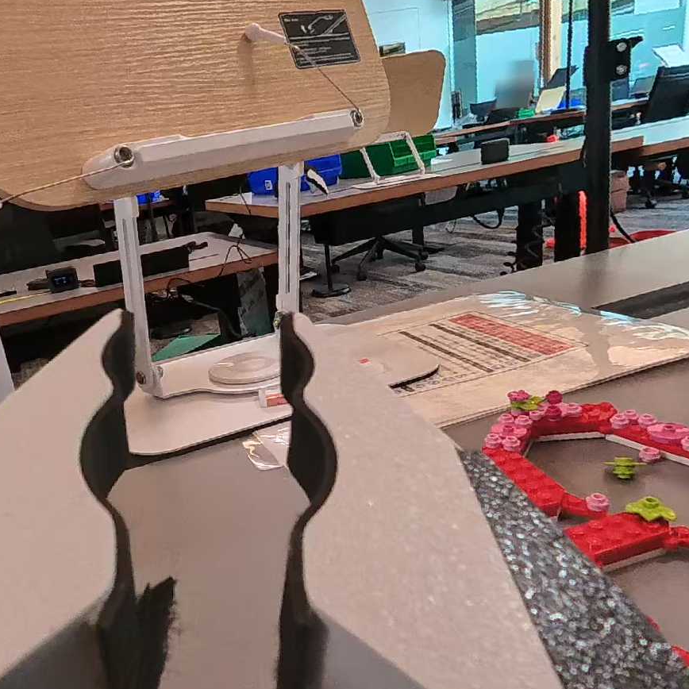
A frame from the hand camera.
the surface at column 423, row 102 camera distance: 201 cm
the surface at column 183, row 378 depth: 47 cm
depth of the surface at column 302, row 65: 46 cm
